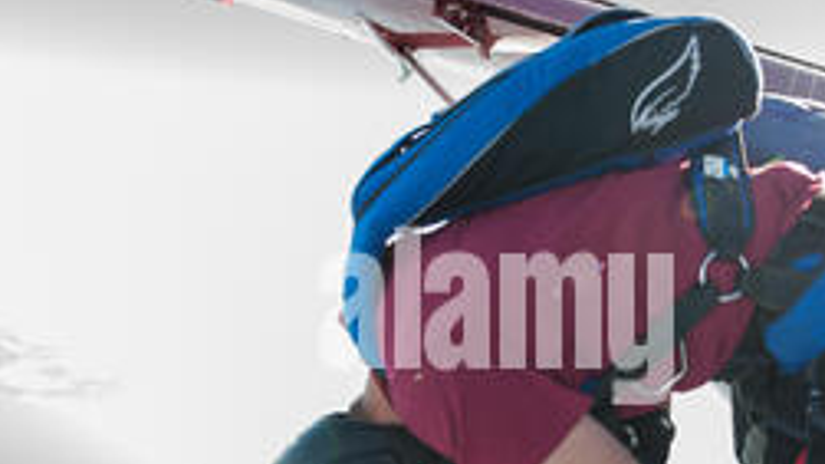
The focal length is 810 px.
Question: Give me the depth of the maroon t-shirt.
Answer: Measured from the camera, the maroon t-shirt is 84.1 cm away.

